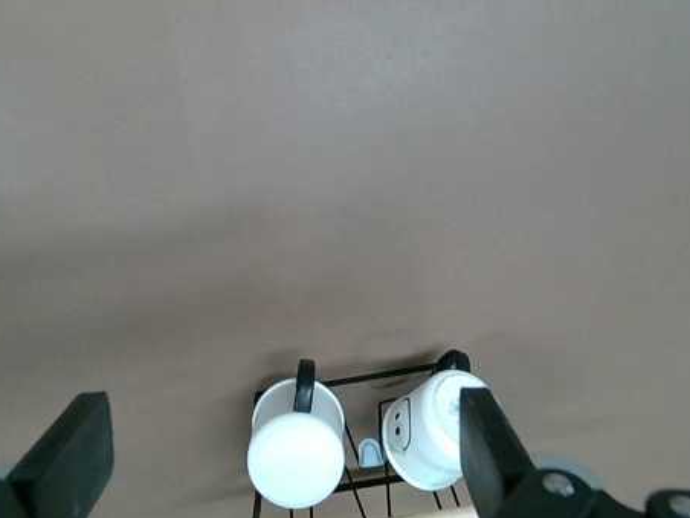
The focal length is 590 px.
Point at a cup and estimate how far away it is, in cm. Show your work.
Position in the image: (296, 456)
Edges: (252, 433), (342, 433)
Size in pixels = 342 - 252 = 90 px
Physical size ≈ 8.2 cm
Depth = focal length · physical size / size in pixels = 590 · 8.2 / 90 = 53.8 cm
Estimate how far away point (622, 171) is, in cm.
63.0
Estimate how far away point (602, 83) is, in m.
0.620
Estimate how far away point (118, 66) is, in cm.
60.0
